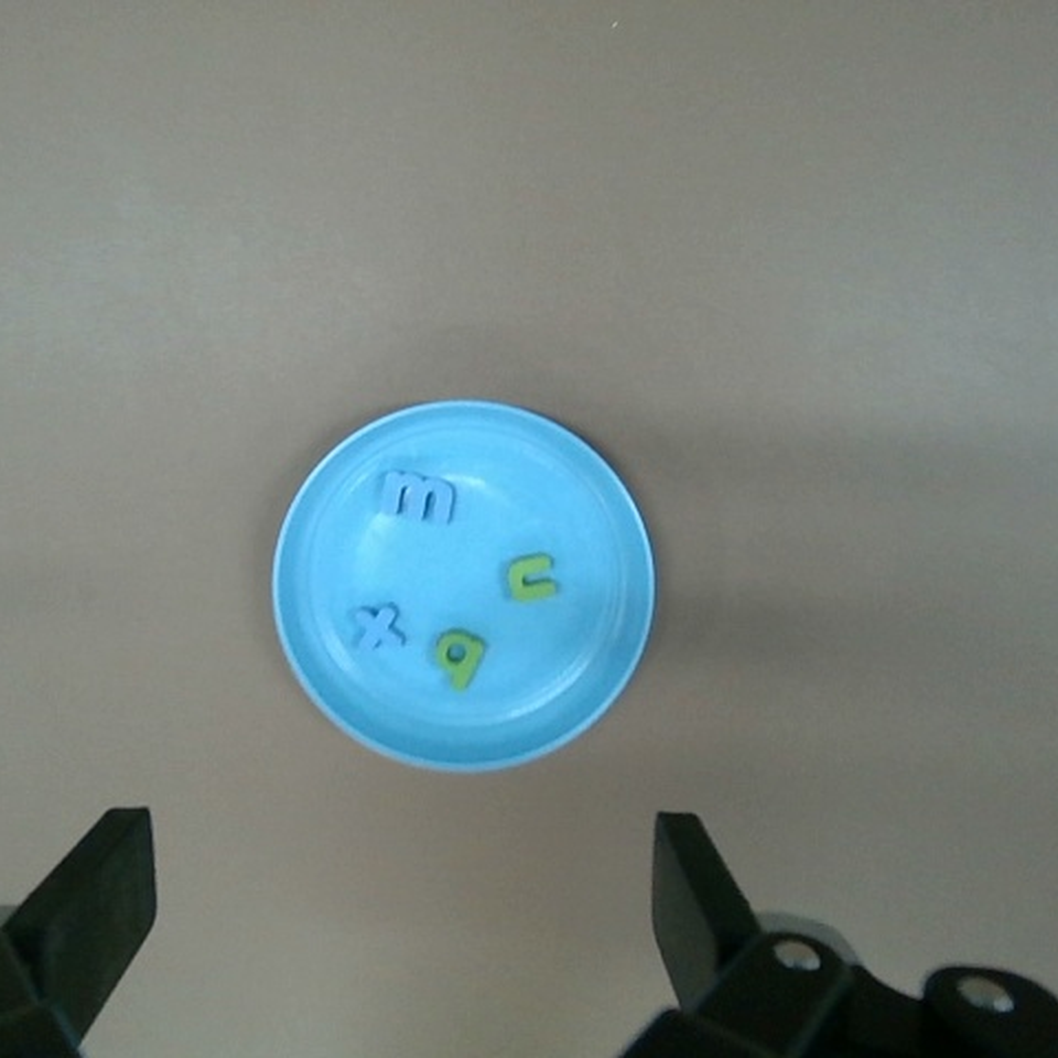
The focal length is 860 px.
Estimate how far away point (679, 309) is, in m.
0.444
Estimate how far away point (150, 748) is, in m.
0.497
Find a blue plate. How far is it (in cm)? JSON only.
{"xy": [466, 574], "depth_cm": 47.0}
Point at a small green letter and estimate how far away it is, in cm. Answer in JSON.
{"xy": [461, 649], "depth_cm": 47.8}
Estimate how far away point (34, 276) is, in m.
0.447
